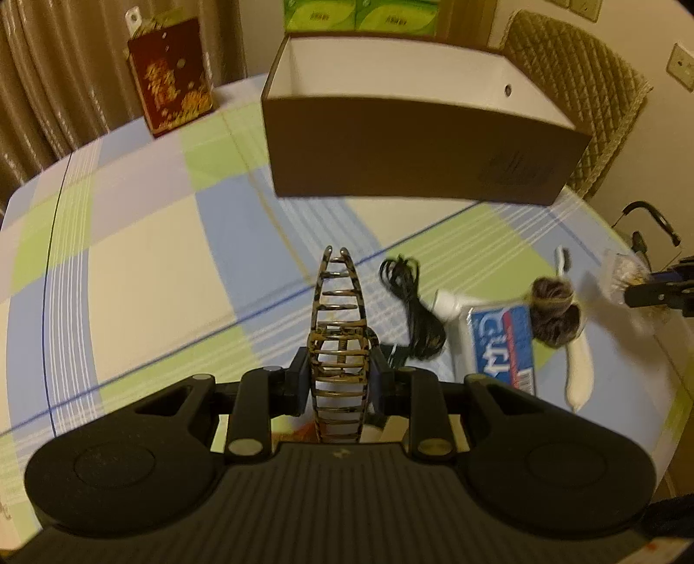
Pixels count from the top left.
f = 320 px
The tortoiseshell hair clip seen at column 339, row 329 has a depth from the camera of 14.6 cm.
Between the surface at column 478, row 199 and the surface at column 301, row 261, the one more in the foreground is the surface at column 301, row 261.
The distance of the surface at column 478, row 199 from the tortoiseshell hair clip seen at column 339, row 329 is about 27.1 cm.
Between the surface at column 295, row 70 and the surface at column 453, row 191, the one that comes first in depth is the surface at column 453, row 191.
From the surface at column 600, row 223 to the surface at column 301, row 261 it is 39.7 cm.
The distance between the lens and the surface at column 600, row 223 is 33.5 cm.
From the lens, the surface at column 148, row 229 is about 30.2 cm away.
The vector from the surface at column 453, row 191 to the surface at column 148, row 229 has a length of 33.3 cm.
